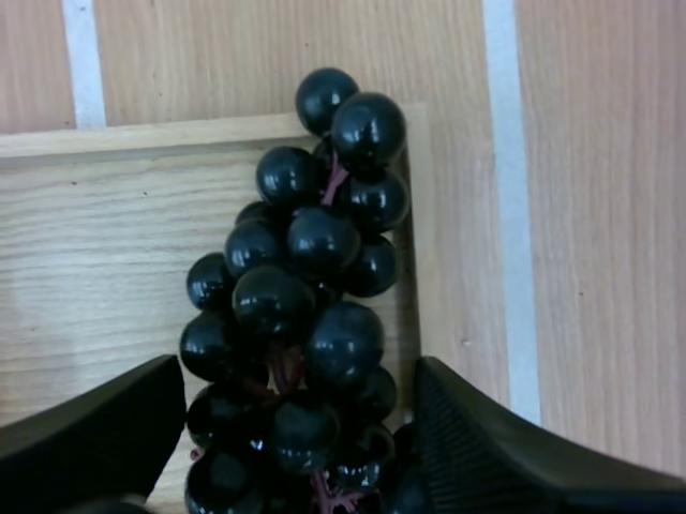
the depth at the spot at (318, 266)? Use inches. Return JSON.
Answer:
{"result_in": 4}
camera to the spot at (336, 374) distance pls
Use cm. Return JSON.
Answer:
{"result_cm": 10}
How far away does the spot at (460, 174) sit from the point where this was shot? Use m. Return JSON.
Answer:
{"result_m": 0.16}
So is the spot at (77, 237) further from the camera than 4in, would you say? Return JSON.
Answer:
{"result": true}
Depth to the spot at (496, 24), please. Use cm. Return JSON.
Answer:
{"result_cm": 16}
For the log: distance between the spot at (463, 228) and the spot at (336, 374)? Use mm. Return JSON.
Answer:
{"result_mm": 87}
